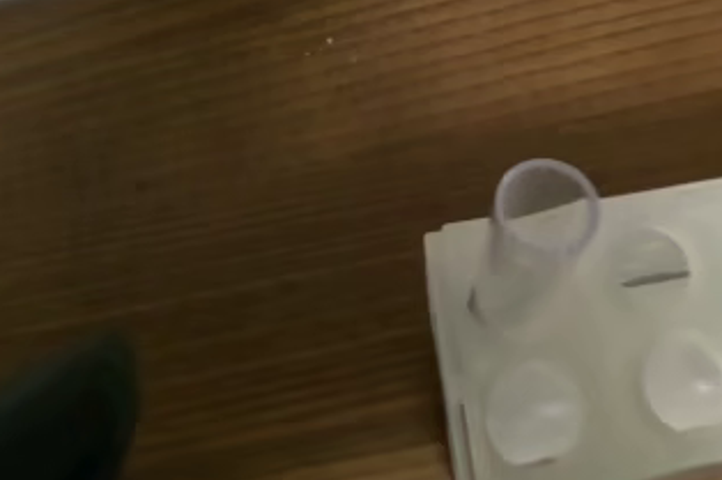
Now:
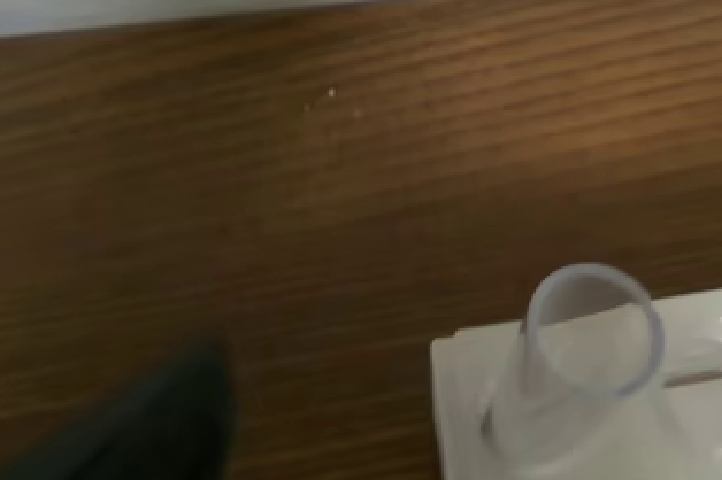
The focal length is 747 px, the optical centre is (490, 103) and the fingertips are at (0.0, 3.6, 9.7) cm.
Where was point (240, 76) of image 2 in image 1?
[245, 28]
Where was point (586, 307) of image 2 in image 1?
[543, 198]
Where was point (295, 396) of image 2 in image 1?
[305, 304]
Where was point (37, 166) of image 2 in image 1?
[66, 113]
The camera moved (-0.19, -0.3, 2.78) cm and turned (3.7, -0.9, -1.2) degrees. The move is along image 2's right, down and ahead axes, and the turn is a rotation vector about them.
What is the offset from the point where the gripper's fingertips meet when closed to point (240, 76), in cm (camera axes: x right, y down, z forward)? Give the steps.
Same point in image 1: (245, 28)
Lens distortion: small
With the camera's turn undone = (245, 28) rotated by (-3.7, 0.9, 1.2) degrees = (260, 72)
Disparity in x = 260 - 240 = 20 px
Pixels from centre = 260 - 490 = -230 px
Depth = (focal length * move right - pixels from centre * move ahead) / disparity = (747 * (-0.19) - (-230) * 2.78) / 20 = (-141.93 - (-639.4)) / 20 = 497.47 / 20 = 24.9 cm
Right of the camera = (x - centre x) * depth / focal length = (240 - 490) * 24.9 / 747 = -8.3 cm
Down from the camera = (y - centre y) * depth / focal length = (76 - 103) * 24.9 / 747 = -0.9 cm
Offset = (right, down, depth) - fingertips = (-8.3, -0.9, 24.9) - (0.0, 3.6, 9.7) = (-8.3, -4.5, 15.2) cm
Would closing now pinch that exact spot? no
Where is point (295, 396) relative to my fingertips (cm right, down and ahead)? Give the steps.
Same point in image 1: (305, 304)
Lens distortion: small
With the camera's turn undone = (305, 304) rotated by (-3.7, 0.9, 1.2) degrees = (309, 352)
Disparity in y = 352 - 396 = -44 px
Pixels from centre = 352 - 103 = 249 px
Depth = (focal length * move down - pixels from centre * move ahead) / disparity = (747 * (-0.3) - 249 * 2.78) / (-44) = (-224.1 - 692.22) / (-44) = -916.32 / (-44) = 20.8 cm
Right of the camera = (x - centre x) * depth / focal length = (295 - 490) * 20.8 / 747 = -5.4 cm
Down from the camera = (y - centre y) * depth / focal length = (396 - 103) * 20.8 / 747 = 8.2 cm
Offset = (right, down, depth) - fingertips = (-5.4, 8.2, 20.8) - (0.0, 3.6, 9.7) = (-5.4, 4.6, 11.1) cm
Would closing now pinch that exact spot? no
